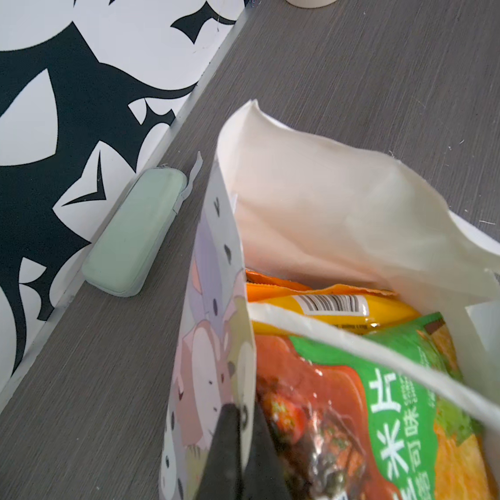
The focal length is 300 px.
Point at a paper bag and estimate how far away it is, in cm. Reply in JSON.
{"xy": [318, 212], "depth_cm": 13.2}
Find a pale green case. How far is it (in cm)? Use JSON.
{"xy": [118, 263], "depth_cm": 36.2}
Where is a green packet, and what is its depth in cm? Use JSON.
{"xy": [412, 475], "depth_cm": 10.9}
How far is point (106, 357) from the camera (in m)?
0.368
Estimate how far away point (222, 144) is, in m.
0.102
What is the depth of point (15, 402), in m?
0.366
